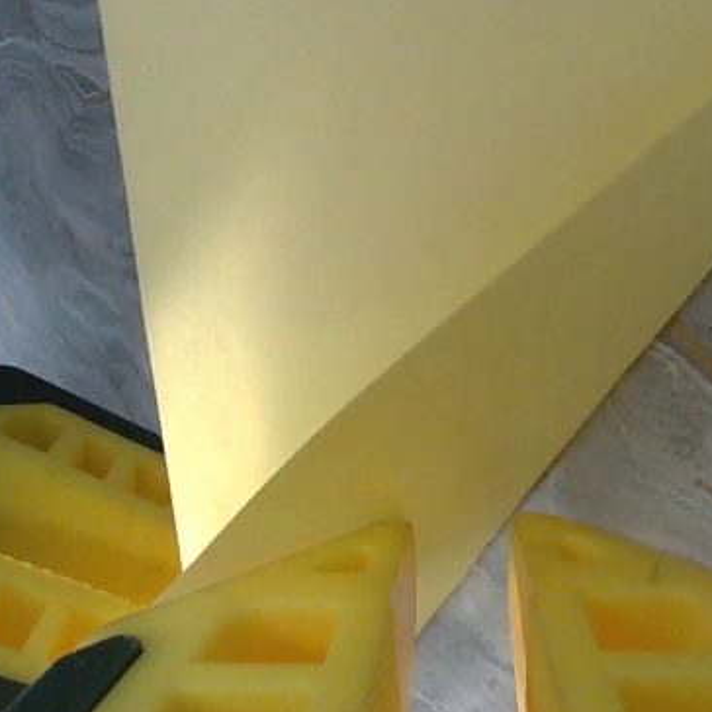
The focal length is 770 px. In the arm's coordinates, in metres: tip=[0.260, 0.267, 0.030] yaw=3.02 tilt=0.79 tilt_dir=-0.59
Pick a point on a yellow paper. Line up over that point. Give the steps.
Yellow paper: at (437, 177)
Spot straight below the gripper: (530, 516)
Gap right in the image ≈ -0.018 m
Gap up in the image ≈ 0.046 m
Image right, in the arm's axes = (cos(yaw), sin(yaw)) = (cos(3.02), sin(3.02)) = (-0.993, 0.121)
Image up, in the arm's axes = (-sin(yaw), cos(yaw)) = (-0.121, -0.993)
Move = gap right × image right + gap up × image up = -0.018 × (-0.993, 0.121) + 0.046 × (-0.121, -0.993) = (0.012, -0.048) m
Target = tip + move = (0.260, 0.267) + (0.012, -0.048) = (0.272, 0.219) m
Distance to move = √(0.012² + (-0.048)²) = 0.049 m
Lined up before moving (within 0.02 m)? 0.049 ≥ 0.02, so no
